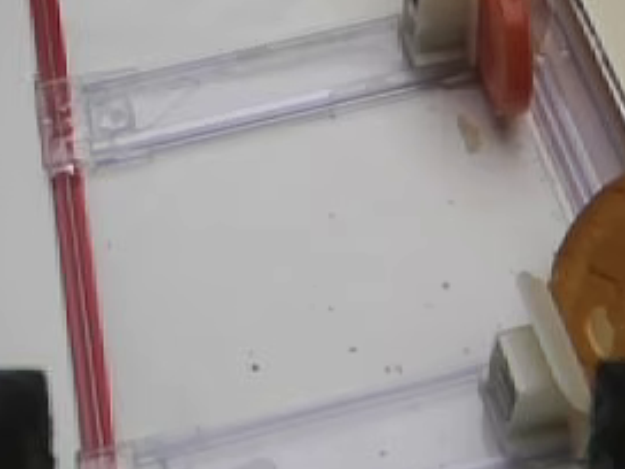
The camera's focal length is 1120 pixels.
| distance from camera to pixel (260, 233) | 371 millimeters |
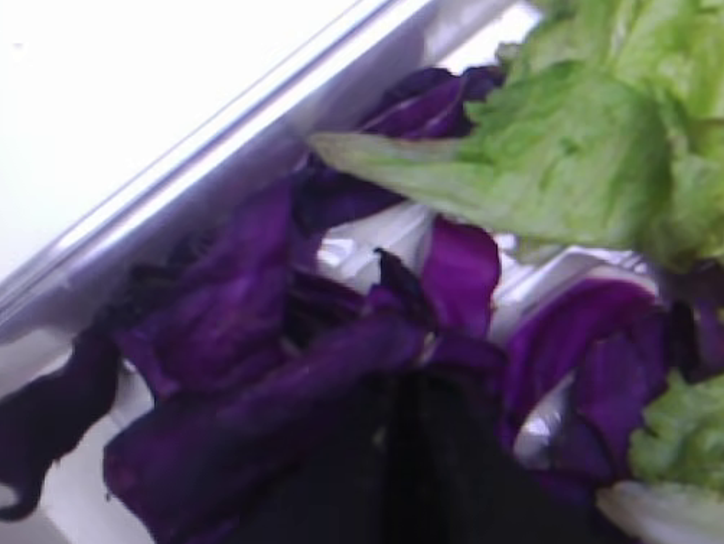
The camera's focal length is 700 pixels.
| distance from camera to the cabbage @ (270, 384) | 124 millimeters |
